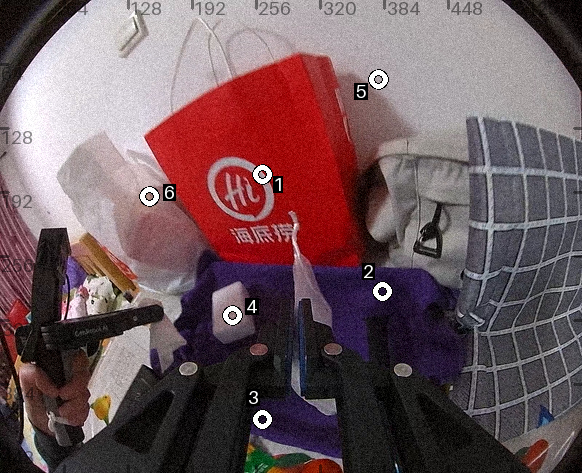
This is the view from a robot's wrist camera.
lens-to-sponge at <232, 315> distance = 273 mm.
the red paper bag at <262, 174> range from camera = 221 mm.
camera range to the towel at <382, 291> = 256 mm.
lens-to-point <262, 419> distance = 182 mm.
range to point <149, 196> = 323 mm.
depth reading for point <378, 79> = 213 mm.
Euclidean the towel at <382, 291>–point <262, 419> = 202 mm.
